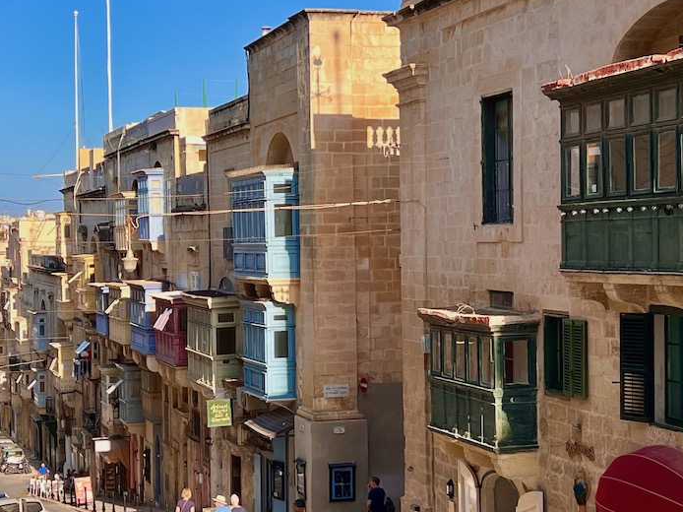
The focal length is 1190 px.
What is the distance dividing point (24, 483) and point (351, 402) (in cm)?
3618

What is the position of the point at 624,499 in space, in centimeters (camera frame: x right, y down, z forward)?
(351, 303, 1483)

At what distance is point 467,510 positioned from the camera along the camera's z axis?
64.4 ft

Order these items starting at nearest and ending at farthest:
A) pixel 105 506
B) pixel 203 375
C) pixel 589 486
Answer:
pixel 589 486
pixel 203 375
pixel 105 506

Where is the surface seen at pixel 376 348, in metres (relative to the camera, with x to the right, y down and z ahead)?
(0.83, 2.18, 28.22)

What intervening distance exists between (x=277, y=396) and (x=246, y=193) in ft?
16.5

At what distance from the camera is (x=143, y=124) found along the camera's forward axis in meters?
45.3

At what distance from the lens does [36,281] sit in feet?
216

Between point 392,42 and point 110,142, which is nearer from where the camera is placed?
point 392,42

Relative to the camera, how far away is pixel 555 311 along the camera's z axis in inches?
682

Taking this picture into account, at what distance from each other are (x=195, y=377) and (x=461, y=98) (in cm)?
1646

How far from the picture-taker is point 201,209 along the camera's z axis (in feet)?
118

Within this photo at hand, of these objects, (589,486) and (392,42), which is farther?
(392,42)

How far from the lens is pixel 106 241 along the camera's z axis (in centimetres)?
5030

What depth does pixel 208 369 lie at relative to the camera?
107 feet

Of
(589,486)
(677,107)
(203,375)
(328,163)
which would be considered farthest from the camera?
(203,375)

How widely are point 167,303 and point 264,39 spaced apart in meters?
9.32

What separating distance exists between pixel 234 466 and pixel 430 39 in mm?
16484

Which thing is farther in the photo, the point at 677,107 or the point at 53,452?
the point at 53,452

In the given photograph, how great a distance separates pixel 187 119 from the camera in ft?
130

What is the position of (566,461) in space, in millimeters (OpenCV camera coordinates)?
(3233, 2953, 17161)

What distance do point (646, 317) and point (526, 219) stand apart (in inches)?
126

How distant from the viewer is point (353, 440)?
2759 centimetres
